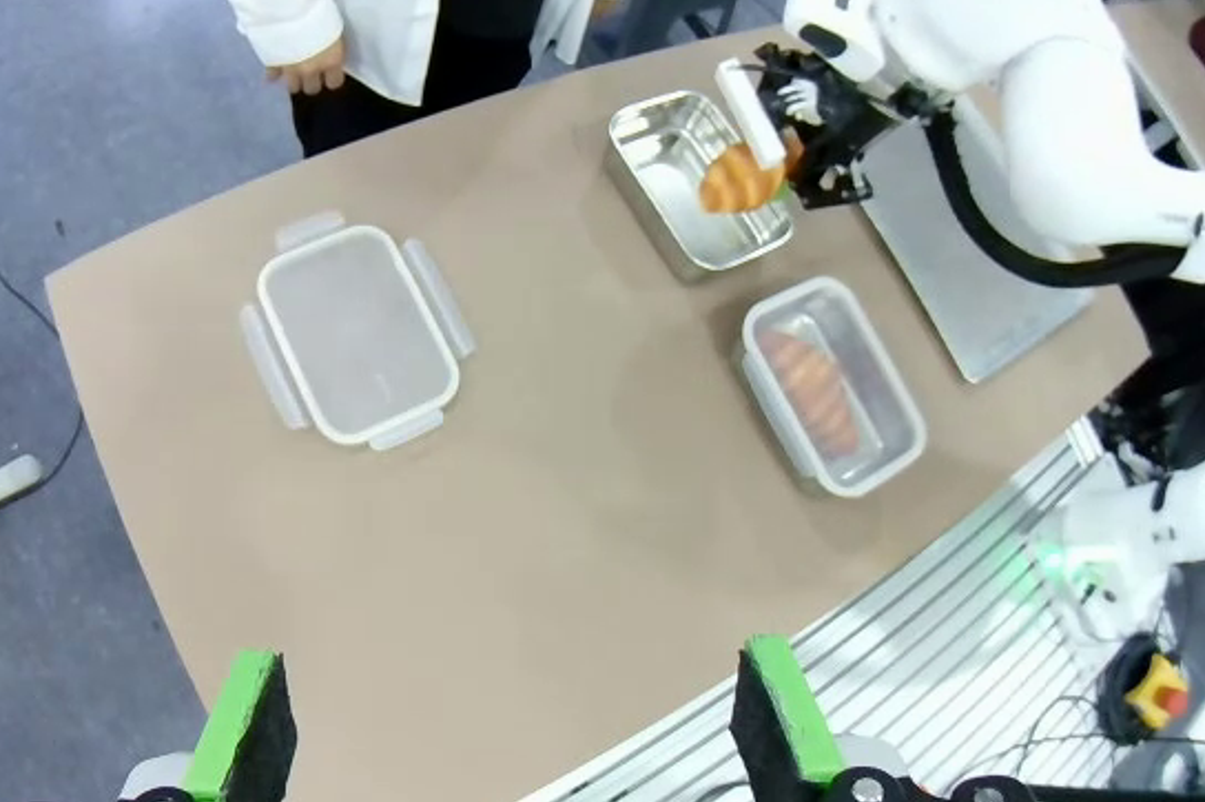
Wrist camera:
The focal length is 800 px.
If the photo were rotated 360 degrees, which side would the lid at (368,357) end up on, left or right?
left

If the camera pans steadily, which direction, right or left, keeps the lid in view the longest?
left

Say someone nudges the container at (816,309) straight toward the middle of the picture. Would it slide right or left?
left

